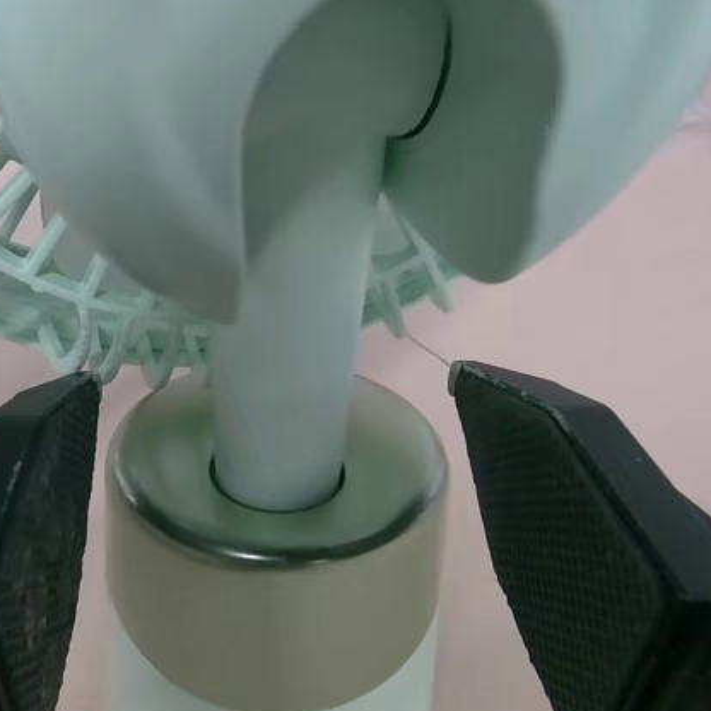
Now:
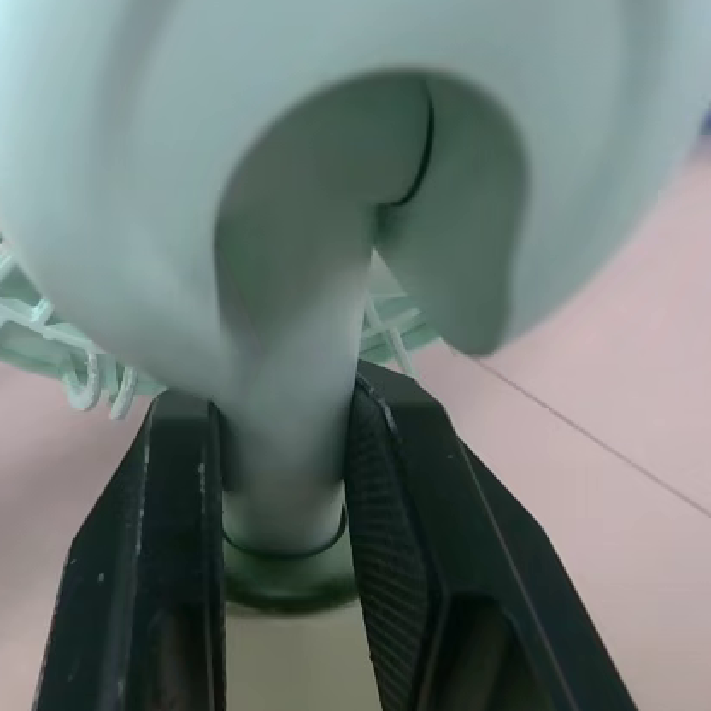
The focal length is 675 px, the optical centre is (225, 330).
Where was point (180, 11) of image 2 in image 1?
out of view
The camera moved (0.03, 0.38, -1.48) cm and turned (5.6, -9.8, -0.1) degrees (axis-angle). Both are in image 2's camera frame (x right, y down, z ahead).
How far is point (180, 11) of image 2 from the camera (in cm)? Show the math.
Match in image 1: out of view, so can't triangulate
Depth by eye ≈ 4.8 cm
